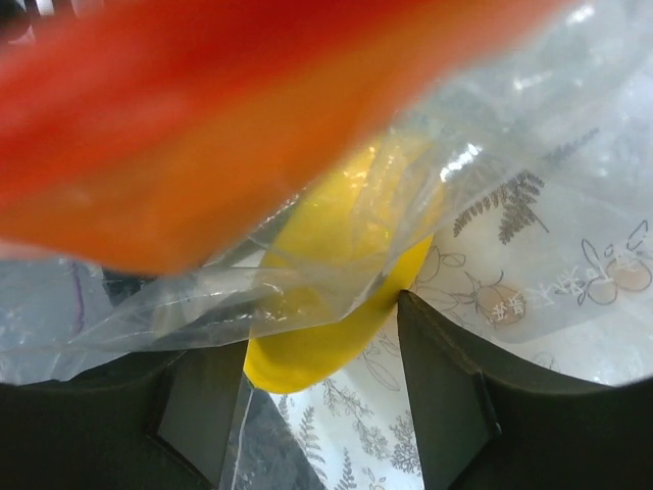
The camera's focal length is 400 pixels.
Q1. how far away is the yellow fruit at x=327, y=306 from the camera in this shot
(in inches) A rough figure will do.
A1. It's roughly 6 in from the lens.

